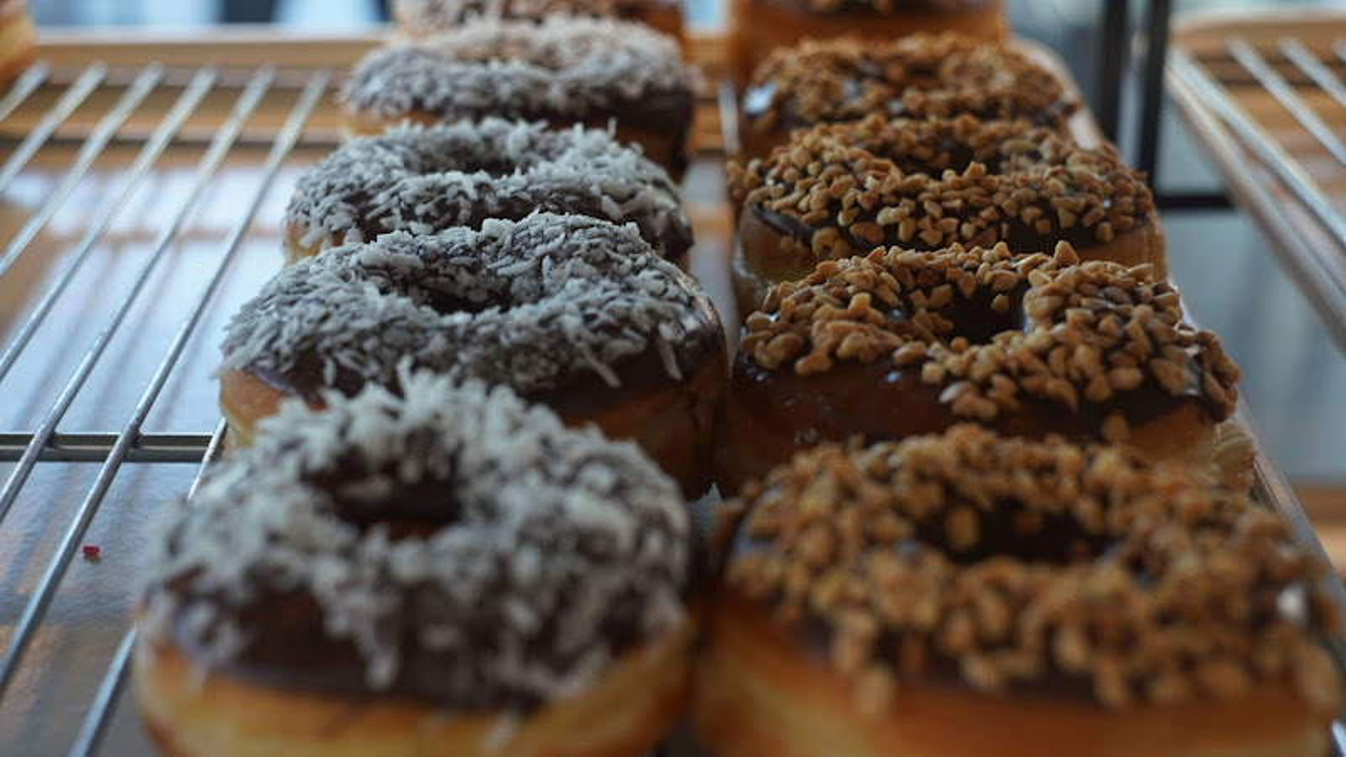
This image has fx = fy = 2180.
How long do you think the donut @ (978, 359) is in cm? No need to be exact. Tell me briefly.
Best guess, 9 centimeters.
